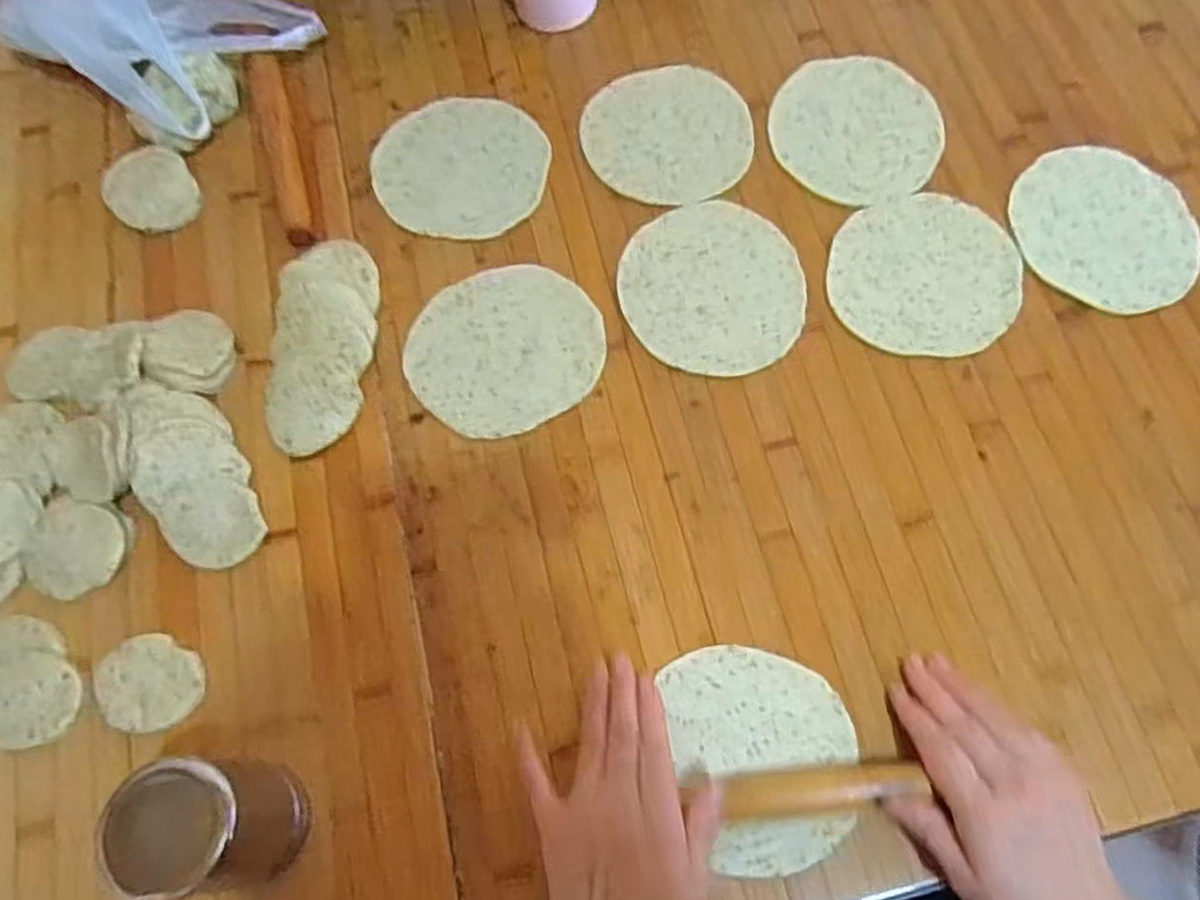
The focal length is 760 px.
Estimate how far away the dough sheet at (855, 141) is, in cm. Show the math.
Edges: (766, 131), (945, 131)
True size ≈ 13.4 cm
Size in pixels = 945 − 766 = 179 px
Distance = focal length × true size / size in pixels = 760 × 13.4 / 179 = 56.9 cm
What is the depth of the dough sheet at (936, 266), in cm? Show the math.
Edges: (825, 275), (1024, 275)
True size ≈ 13.8 cm
Size in pixels = 1024 − 825 = 199 px
Distance = focal length × true size / size in pixels = 760 × 13.8 / 199 = 52.7 cm
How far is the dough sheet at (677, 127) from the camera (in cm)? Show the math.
Edges: (578, 137), (755, 137)
True size ≈ 13.3 cm
Size in pixels = 755 − 578 = 177 px
Distance = focal length × true size / size in pixels = 760 × 13.3 / 177 = 57.1 cm
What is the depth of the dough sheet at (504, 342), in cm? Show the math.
Edges: (402, 352), (607, 352)
True size ≈ 14.0 cm
Size in pixels = 607 − 402 = 205 px
Distance = focal length × true size / size in pixels = 760 × 14.0 / 205 = 51.9 cm
